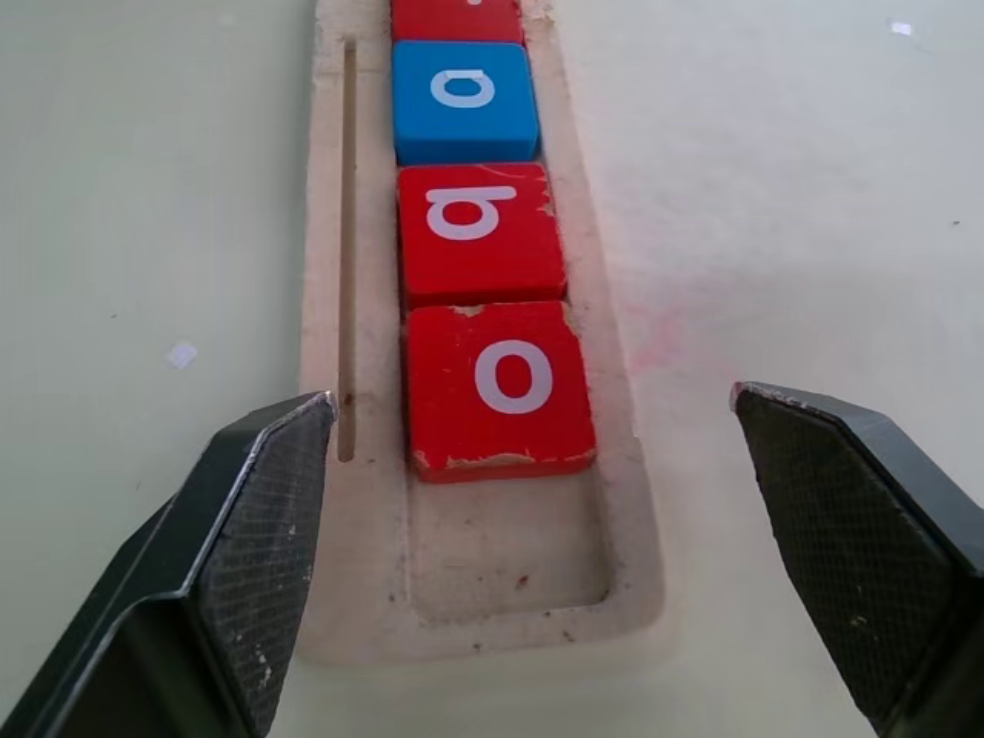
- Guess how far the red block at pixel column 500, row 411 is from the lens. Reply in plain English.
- In camera coordinates, the red block at pixel column 500, row 411 has a depth of 10.6 centimetres.
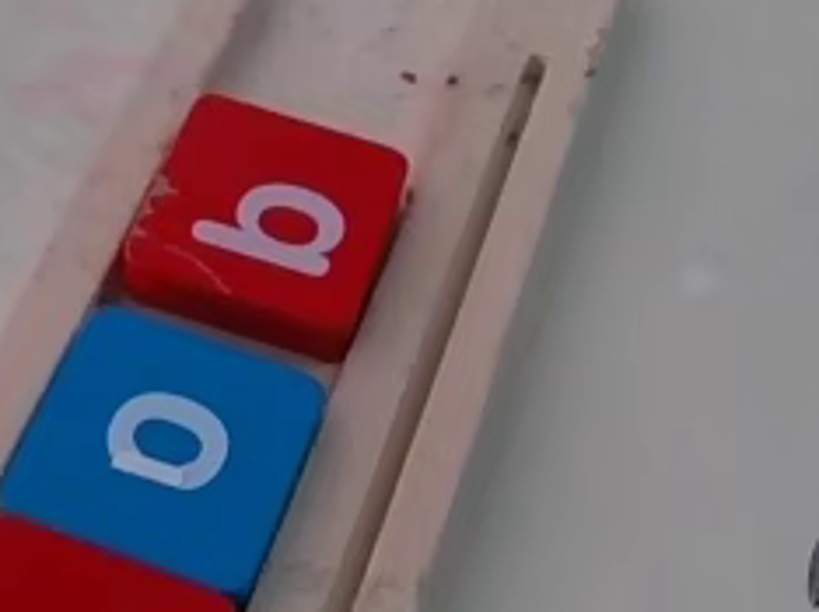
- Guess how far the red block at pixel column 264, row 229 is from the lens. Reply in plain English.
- In camera coordinates, the red block at pixel column 264, row 229 has a depth of 18.1 centimetres.
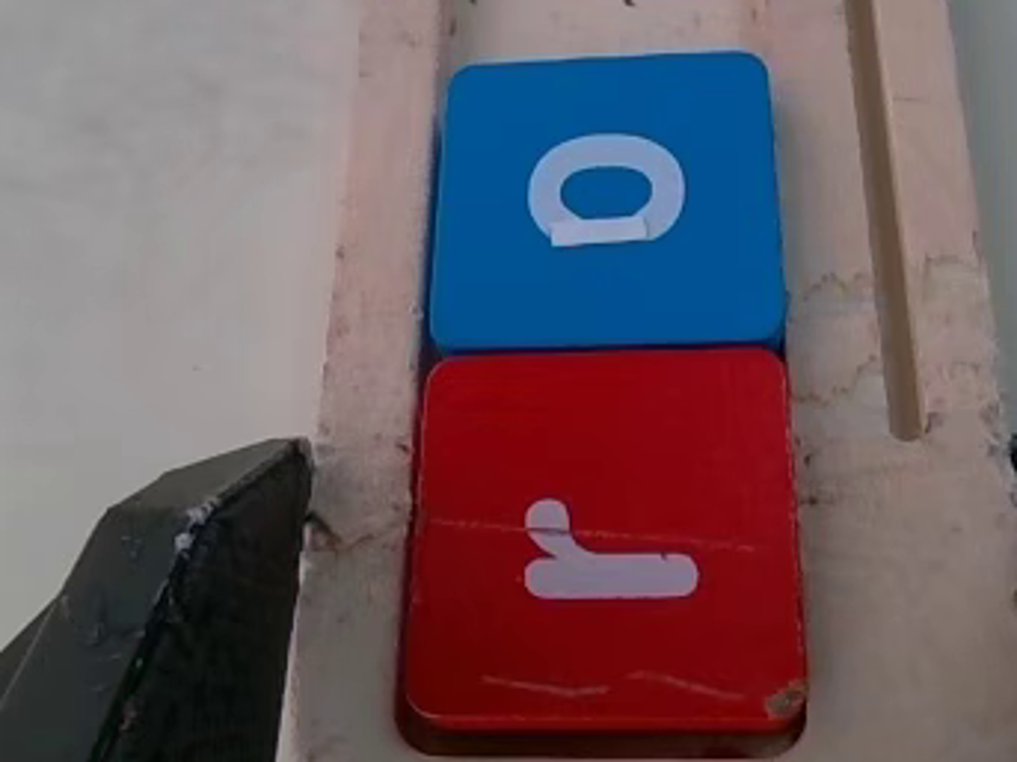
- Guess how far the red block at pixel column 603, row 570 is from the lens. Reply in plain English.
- In camera coordinates, the red block at pixel column 603, row 570 has a depth of 9.5 centimetres.
